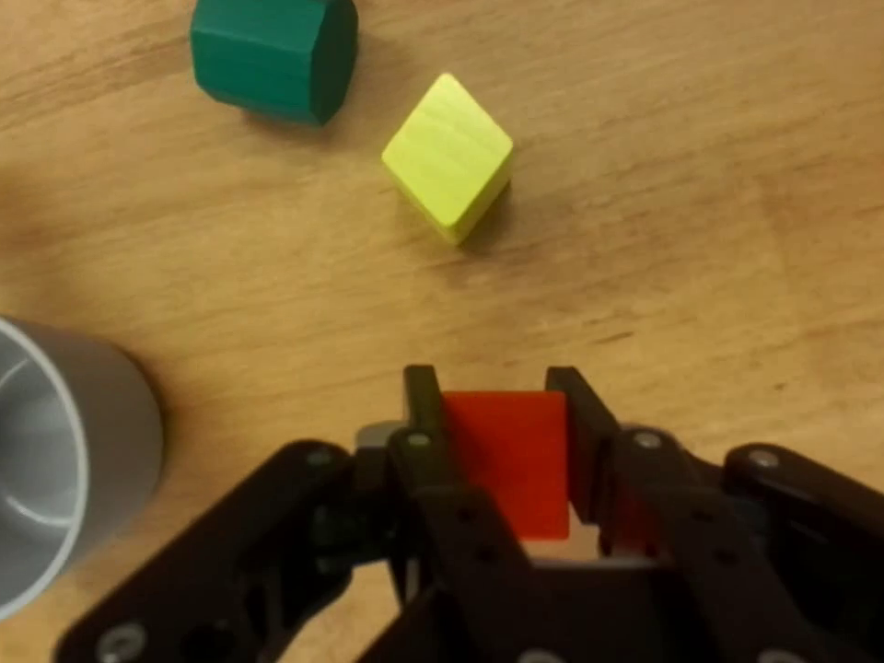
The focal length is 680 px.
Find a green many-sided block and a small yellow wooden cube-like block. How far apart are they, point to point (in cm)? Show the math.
Green many-sided block: at (259, 54), depth ≈ 18.6 cm
Small yellow wooden cube-like block: at (446, 153), depth ≈ 17.8 cm
Offset in the image plane ≈ 5.9 cm
Depth offset = 18.6 - 17.8 = 0.8 cm
Total distance = √(offset in the image plane² + depth offset²) = √(5.9² + 0.8²) = 6.0 cm
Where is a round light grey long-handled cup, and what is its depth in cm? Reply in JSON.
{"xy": [119, 419], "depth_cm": 19.1}
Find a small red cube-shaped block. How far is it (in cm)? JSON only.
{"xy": [523, 451], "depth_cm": 15.1}
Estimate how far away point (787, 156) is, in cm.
19.5
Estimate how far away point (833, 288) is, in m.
0.193
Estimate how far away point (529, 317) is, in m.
0.208
